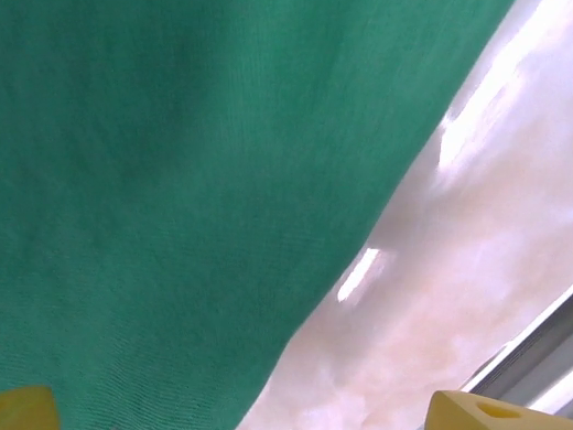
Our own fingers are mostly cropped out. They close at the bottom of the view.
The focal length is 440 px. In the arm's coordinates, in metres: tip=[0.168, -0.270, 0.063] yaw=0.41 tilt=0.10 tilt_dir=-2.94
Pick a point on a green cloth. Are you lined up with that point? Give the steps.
Green cloth: at (143, 170)
Going straight down, the gripper lands at: (256, 302)
Offset right in the image: about -0.030 m
Offset up in the image: about 0.042 m
Image right, in the arm's axes = (cos(yaw), sin(yaw)) = (cos(0.41), sin(0.41)) = (0.917, 0.399)
Image up, in the arm's axes = (-sin(yaw), cos(yaw)) = (-0.399, 0.917)
Move = offset right * image right + offset up * image up = -0.030 * (0.917, 0.399) + 0.042 * (-0.399, 0.917) = (-0.044, 0.027) m
Goal = tip + move = (0.168, -0.270) + (-0.044, 0.027) = (0.124, -0.243) m
Length of the move = sqrt((-0.044)^2 + 0.027^2) = 0.052 m
Lined up (within 0.02 m)? 0.052 >= 0.02, so no
